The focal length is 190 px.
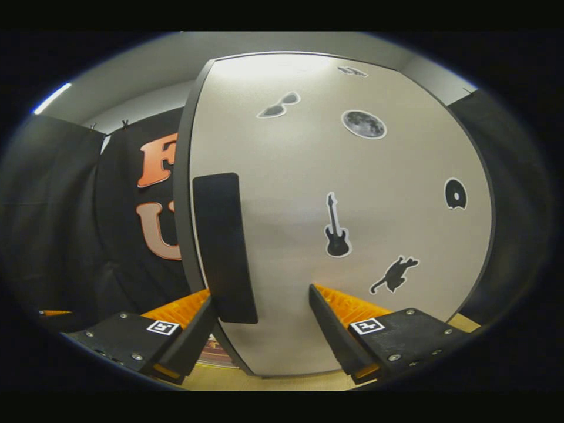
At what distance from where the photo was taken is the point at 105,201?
74.5 centimetres

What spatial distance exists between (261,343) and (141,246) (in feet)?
3.237

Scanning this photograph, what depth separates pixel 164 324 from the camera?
2.69 inches

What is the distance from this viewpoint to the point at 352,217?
159mm

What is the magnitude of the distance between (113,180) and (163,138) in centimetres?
44.1

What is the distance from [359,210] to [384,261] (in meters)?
0.063

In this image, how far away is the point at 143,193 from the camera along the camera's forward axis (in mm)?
784

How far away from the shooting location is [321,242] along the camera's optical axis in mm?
157

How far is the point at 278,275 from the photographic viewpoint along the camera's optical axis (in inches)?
6.09

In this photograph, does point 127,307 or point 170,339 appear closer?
point 170,339

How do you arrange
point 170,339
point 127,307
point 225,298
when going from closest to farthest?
point 170,339 → point 225,298 → point 127,307

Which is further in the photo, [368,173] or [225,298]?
[368,173]

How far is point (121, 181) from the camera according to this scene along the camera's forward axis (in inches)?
30.22

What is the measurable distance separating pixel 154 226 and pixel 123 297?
59.5 cm

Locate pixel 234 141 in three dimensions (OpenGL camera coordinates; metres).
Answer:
(-0.045, 0.078, -0.166)

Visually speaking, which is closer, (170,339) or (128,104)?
(170,339)

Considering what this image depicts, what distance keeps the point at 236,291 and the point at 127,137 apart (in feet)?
4.211

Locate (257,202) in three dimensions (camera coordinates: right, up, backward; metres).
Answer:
(-0.021, 0.009, -0.159)

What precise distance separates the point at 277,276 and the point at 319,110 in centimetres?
19.3

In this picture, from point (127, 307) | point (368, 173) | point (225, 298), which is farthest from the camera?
point (127, 307)

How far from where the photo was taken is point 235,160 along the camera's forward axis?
16.3 centimetres

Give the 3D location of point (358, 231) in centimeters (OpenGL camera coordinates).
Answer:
(6.9, -2.0, -15.8)

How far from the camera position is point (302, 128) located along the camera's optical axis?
167mm
